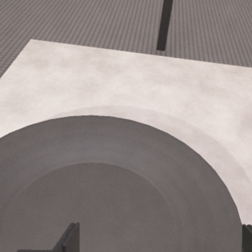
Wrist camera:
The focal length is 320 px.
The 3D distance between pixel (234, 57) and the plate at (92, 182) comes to 97.3 inches.
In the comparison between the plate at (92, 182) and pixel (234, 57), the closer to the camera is the plate at (92, 182).
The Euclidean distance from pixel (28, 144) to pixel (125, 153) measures 4.1 inches.
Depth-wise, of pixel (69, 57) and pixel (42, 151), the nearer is pixel (42, 151).
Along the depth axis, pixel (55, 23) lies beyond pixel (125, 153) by 95.3 inches.
